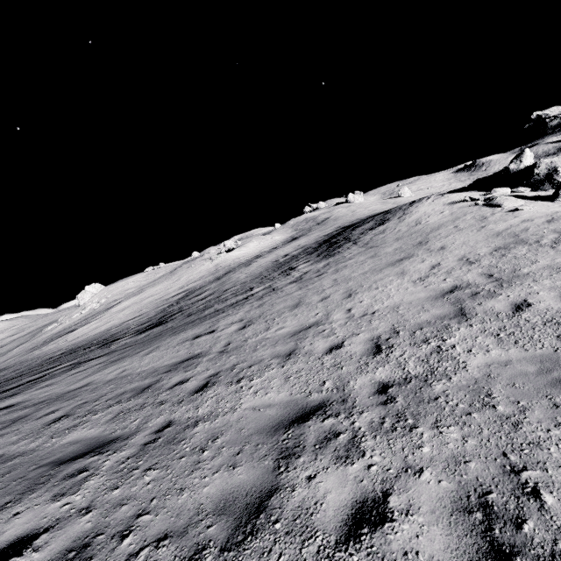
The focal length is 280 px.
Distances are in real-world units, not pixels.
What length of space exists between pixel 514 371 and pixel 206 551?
15.6 ft

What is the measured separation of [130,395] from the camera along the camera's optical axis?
7488 millimetres

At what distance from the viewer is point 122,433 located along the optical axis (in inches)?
221

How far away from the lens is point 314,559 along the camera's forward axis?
95.0 inches

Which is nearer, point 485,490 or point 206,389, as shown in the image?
point 485,490

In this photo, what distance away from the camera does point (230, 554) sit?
102 inches

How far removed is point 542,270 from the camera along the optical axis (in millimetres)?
7504

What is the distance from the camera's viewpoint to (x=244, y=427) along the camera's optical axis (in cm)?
467

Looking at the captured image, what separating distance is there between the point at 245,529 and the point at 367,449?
165 centimetres

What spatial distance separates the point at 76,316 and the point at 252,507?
52673mm

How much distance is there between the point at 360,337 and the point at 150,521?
523 centimetres

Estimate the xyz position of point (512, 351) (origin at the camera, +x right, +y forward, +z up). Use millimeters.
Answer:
(3968, 4801, -1223)

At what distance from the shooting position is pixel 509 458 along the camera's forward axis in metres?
2.90

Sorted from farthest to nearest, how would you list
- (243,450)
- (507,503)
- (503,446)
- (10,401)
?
(10,401)
(243,450)
(503,446)
(507,503)

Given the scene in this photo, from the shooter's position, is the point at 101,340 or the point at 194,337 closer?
the point at 194,337

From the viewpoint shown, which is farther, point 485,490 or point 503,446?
point 503,446

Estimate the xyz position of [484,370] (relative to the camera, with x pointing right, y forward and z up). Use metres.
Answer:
(3.30, 4.54, -1.45)

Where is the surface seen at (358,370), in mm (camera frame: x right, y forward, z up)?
(1540, 5508, -1764)

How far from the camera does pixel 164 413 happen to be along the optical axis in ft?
19.6

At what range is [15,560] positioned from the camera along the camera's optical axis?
3.13 m

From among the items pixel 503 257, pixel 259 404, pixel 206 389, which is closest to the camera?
pixel 259 404

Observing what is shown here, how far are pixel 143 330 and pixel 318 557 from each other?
62.2 ft

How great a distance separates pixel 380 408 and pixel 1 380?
25216 millimetres
